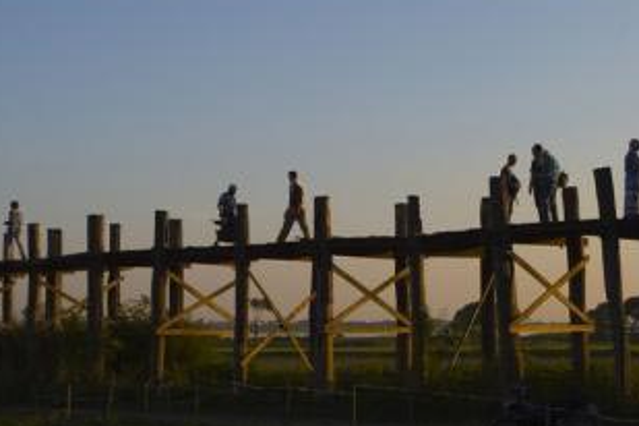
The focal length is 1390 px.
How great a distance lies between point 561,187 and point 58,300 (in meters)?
13.0

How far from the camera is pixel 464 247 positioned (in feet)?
72.7

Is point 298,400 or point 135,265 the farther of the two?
point 135,265

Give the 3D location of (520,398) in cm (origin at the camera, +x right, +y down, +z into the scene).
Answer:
(252, 233, 1732)

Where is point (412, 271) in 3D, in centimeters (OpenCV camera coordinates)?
(150, 95, 2231)

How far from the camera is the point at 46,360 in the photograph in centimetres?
2742

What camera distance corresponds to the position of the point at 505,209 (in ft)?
69.0

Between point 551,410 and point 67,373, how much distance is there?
12.7m

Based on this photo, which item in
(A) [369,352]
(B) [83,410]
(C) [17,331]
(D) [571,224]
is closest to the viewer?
(D) [571,224]

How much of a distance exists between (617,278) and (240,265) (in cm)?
813

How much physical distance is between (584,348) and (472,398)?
2.91m

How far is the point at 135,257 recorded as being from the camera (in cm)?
2710

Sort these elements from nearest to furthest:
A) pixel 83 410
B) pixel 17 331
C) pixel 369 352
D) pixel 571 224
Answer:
pixel 571 224
pixel 83 410
pixel 17 331
pixel 369 352

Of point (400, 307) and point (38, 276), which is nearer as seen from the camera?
point (400, 307)

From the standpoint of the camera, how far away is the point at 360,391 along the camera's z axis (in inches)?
880

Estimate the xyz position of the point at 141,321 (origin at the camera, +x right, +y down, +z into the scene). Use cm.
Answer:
(-351, 215, 2768)

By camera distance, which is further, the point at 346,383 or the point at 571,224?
the point at 346,383

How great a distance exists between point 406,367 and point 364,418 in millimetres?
3014

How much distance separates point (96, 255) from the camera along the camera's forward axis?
27577 millimetres

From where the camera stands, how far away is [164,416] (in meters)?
22.2

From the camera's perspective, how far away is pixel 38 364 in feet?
89.8

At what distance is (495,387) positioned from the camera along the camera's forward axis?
21271 millimetres

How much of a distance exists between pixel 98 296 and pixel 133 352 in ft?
4.30
